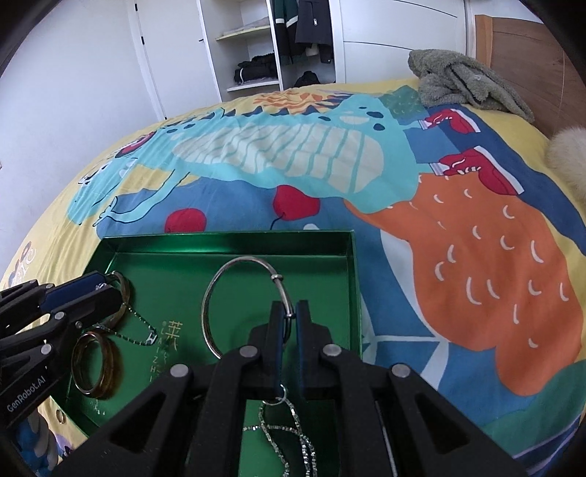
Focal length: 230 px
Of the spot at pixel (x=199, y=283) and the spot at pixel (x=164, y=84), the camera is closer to the spot at pixel (x=199, y=283).
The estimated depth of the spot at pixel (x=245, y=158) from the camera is 320 millimeters.
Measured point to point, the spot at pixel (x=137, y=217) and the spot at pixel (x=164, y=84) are 2222 millimeters apart.
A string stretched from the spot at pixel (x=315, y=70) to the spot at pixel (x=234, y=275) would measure 1514 millimeters.
